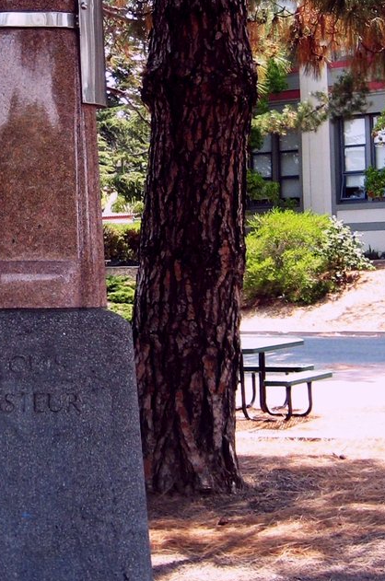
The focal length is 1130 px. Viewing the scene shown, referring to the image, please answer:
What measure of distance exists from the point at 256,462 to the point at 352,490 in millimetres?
1113

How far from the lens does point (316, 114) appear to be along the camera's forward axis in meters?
27.5

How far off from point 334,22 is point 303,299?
58.4ft

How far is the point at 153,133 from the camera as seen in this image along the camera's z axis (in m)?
6.81

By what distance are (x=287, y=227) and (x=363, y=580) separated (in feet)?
73.7

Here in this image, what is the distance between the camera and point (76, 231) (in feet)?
13.4

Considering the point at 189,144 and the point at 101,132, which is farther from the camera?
the point at 101,132

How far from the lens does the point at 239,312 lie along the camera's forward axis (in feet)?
22.2

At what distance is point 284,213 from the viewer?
2878 centimetres

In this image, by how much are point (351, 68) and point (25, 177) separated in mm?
5559

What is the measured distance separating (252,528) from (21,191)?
2.81 metres

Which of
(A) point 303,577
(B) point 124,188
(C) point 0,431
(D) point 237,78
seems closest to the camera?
(C) point 0,431

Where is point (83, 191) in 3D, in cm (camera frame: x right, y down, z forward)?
(-40, -37, 412)

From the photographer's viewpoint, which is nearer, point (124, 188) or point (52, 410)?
point (52, 410)

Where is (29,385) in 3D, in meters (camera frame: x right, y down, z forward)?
(-0.56, 0.33, 3.91)

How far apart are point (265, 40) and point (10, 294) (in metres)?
6.99

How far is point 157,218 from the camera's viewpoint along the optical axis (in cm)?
677

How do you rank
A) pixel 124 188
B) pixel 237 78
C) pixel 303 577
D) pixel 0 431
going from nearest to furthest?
pixel 0 431 → pixel 303 577 → pixel 237 78 → pixel 124 188

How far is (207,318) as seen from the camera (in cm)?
671

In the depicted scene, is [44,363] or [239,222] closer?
[44,363]

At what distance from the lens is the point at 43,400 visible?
12.8 feet

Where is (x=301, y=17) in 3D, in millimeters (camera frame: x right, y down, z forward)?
(909, -2266, 9286)

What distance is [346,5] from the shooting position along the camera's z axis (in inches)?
335
